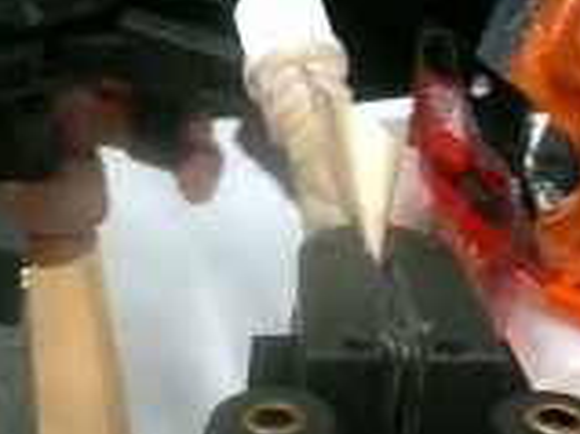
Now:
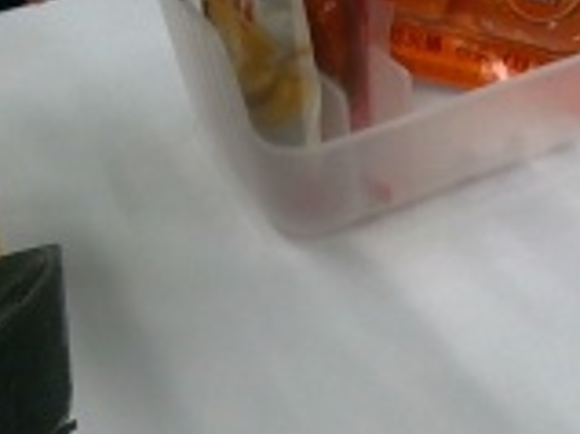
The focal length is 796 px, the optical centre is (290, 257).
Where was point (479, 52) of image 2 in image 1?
out of view
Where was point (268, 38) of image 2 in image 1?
hidden
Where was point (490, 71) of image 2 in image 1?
out of view
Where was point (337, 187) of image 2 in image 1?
hidden
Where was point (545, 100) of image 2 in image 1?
out of view
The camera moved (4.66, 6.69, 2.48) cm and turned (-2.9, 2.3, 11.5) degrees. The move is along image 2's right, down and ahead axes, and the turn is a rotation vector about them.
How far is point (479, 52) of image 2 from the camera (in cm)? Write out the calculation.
Match in image 1: out of view, so can't triangulate
Depth by eye: about 38.3 cm
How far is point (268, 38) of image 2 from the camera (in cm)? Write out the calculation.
Match in image 1: hidden, so can't triangulate
Depth by eye: about 28.5 cm
